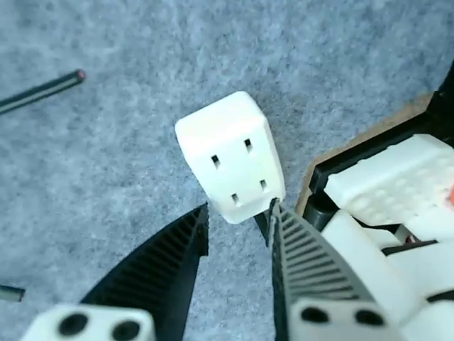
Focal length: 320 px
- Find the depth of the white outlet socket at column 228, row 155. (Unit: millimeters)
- 112 mm
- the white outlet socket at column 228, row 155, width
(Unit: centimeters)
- 3.0 cm
